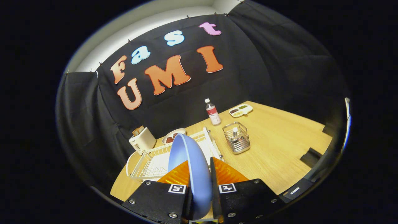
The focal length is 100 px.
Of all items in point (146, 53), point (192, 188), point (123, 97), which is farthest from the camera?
point (123, 97)

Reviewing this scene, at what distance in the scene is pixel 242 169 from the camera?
260 mm

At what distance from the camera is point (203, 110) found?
2.827 ft

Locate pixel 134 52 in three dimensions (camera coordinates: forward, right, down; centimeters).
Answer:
(63.8, -65.4, -71.9)

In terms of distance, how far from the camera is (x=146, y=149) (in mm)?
577

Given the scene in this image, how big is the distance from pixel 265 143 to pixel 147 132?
75.3 cm

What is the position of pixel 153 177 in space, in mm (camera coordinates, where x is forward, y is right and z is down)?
(260, -166, 244)

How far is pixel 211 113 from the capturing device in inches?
23.81

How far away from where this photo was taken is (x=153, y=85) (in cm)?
76.1

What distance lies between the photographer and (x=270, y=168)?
207mm

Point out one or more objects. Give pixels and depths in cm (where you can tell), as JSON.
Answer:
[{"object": "wooden tabletop", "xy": [280, 149], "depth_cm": 25.5}, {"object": "white toaster", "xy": [142, 139], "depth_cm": 57.3}, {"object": "wire basket", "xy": [237, 138]}, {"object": "blue plate", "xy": [192, 168], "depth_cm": 9.2}, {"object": "small dish", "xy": [173, 135]}, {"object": "clear bottle", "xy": [212, 112]}]

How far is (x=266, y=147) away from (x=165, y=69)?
89.7cm

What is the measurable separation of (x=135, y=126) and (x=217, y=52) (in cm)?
111.2

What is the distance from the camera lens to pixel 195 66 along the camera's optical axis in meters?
0.742

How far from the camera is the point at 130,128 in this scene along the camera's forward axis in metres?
0.861

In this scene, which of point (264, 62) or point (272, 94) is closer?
point (264, 62)

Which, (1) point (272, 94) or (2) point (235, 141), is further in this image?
(1) point (272, 94)

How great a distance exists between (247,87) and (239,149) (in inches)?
28.12
